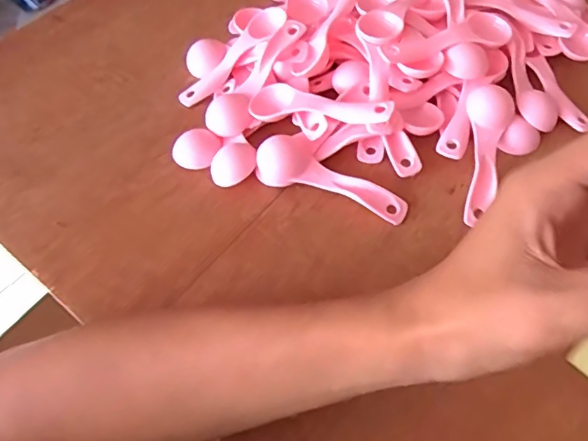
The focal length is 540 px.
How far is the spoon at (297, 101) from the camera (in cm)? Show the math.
Edges: (249, 103), (393, 107)
Real size parallel to the image plane: about 10.5 cm
Apparent size = sqrt((393 - 249)^2 + (107 - 103)^2) = 144 px
Distance = focal length * real size / apparent size = 540 * 10.5 / 144 = 39.4 cm
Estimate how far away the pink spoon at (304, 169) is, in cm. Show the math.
Edges: (256, 155), (406, 202)
Real size parallel to the image plane: about 11.0 cm
Apparent size = sqrt((406 - 256)^2 + (202 - 155)^2) = 157 px
Distance = focal length * real size / apparent size = 540 * 11.0 / 157 = 37.8 cm
